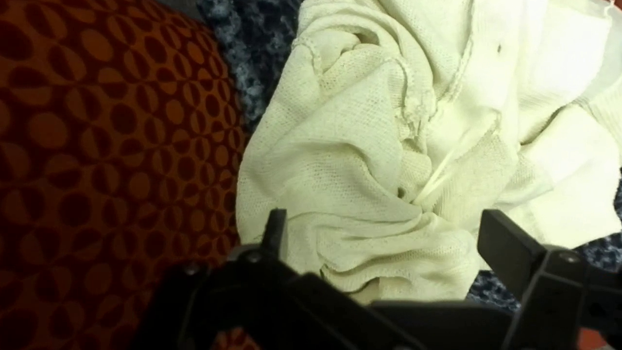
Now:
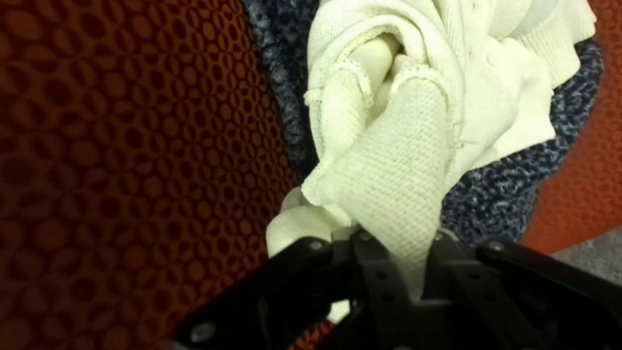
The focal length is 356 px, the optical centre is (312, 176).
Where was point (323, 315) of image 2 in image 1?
on the gripper
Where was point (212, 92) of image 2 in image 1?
[171, 197]
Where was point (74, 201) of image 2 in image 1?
out of view
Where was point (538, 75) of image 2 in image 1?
[605, 156]
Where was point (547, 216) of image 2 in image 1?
hidden
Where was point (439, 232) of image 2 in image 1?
on the gripper
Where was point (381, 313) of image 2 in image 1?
on the gripper
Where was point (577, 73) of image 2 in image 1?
out of view
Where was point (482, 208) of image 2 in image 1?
hidden
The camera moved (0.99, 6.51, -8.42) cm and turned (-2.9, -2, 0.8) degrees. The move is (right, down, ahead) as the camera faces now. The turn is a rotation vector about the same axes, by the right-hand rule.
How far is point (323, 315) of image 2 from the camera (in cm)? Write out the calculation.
Match in image 1: it moves with the camera, so can't triangulate
Depth ≈ 12.3 cm
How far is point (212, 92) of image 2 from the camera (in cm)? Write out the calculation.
Match in image 1: (171, 197)
Lens distortion: small
Corrected for the turn = (171, 197) rotated by (2.9, 2, -0.8) degrees = (186, 181)
Parallax in y = 181 − 92 = 89 px
Pixels from centre = 181 − 176 = 5 px
Depth = (focal length × move down − pixels from centre × move ahead) / parallax = (356 × 6.51 − 5 × (-8.42)) / 89 = (2317.56 − (-42.1)) / 89 = 2359.66 / 89 = 26.5 cm
